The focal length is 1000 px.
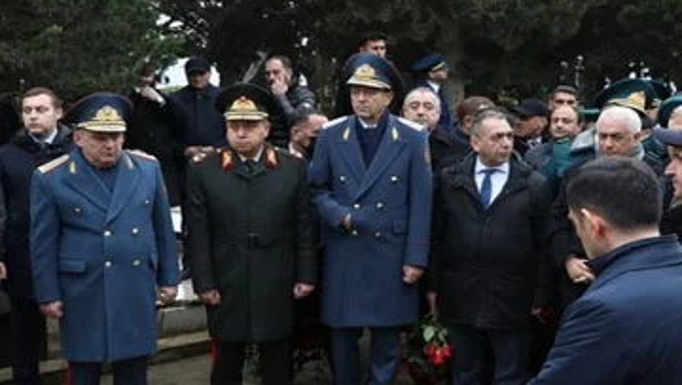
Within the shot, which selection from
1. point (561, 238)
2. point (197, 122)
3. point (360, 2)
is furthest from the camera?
point (360, 2)

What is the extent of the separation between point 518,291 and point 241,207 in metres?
1.57

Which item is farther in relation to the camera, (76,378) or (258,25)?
(258,25)

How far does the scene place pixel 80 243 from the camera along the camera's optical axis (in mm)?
5163

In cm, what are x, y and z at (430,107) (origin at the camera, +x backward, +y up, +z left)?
(-640, 55, -58)

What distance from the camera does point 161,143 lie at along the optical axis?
875 cm

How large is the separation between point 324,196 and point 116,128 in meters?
1.23

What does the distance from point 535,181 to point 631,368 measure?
2.91 m

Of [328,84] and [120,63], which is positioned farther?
[328,84]

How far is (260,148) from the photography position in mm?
5587

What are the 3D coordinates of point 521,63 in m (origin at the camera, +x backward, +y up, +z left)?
(-20.66, 2.67, -3.75)

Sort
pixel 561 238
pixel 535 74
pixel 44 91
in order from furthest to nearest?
pixel 535 74 > pixel 44 91 > pixel 561 238

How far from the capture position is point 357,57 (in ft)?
19.2

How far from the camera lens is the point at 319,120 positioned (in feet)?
22.2

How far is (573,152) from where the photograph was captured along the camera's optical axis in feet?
18.3

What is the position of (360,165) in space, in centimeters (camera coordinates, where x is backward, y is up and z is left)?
(-562, 15, -11)

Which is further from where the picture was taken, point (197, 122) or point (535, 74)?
point (535, 74)

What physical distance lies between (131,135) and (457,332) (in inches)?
167

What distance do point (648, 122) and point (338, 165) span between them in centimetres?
234

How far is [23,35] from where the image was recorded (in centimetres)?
1169

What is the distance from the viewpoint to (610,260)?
2647 mm

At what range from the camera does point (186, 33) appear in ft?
59.9

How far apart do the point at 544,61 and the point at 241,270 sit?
17167 millimetres
